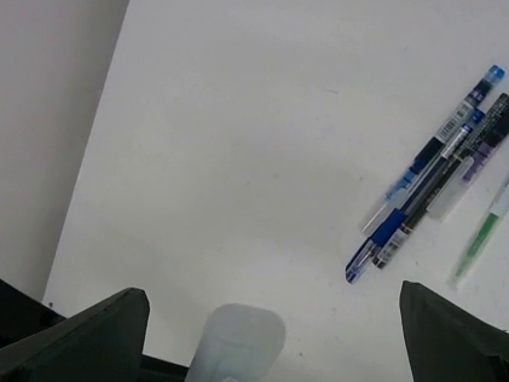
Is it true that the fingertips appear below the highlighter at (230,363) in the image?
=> No
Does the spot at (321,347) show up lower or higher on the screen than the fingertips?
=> Lower
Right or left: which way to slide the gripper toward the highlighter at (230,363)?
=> Left
